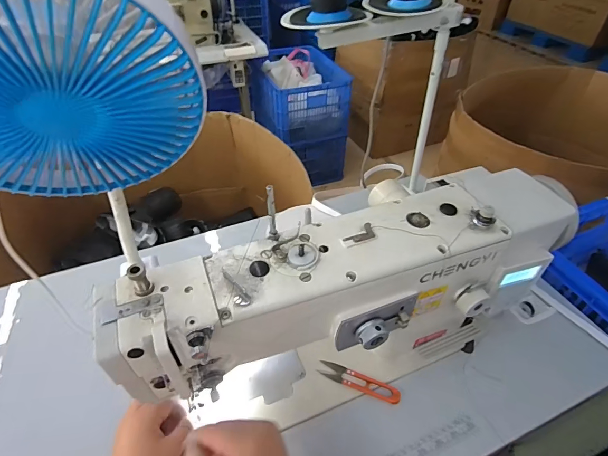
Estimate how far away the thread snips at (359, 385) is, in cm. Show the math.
Edge pixels: (321, 364), (401, 396)
True size: about 12.3 cm
Size in the image = sqrt((401 - 321)^2 + (396 - 364)^2) = 86 px
Focal length: about 360 px
Distance = focal length * true size / size in the image = 360 * 12.3 / 86 = 51.5 cm
